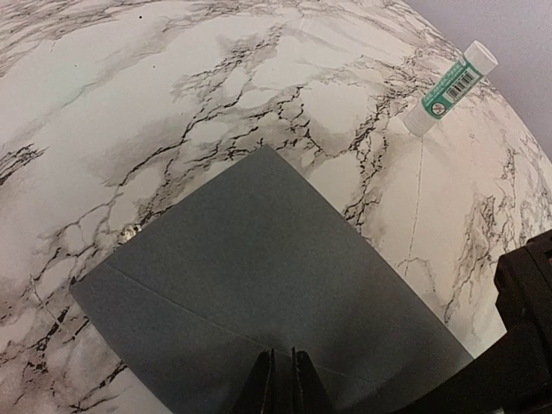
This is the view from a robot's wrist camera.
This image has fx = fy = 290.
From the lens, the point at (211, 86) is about 0.149 m away.
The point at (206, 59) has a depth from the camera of 0.158 m.
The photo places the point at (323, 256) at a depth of 0.123 m.
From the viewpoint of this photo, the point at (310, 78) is 0.180 m away.
